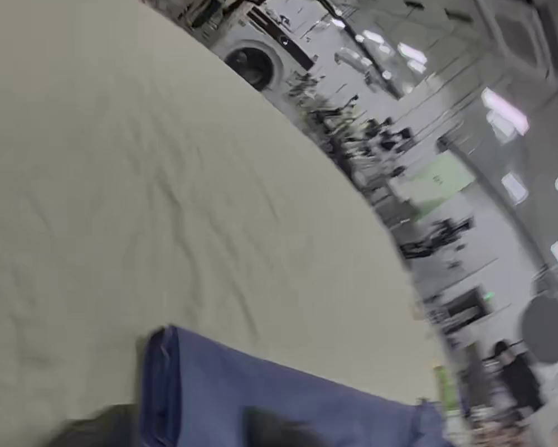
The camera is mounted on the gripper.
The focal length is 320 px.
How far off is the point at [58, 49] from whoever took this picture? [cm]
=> 25.8 cm
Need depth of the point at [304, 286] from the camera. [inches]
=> 15.2 in
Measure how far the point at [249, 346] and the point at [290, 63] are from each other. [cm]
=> 216.1 cm
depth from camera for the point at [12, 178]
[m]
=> 0.137 m
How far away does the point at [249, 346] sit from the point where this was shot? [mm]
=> 233 mm
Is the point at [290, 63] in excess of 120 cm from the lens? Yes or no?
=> Yes
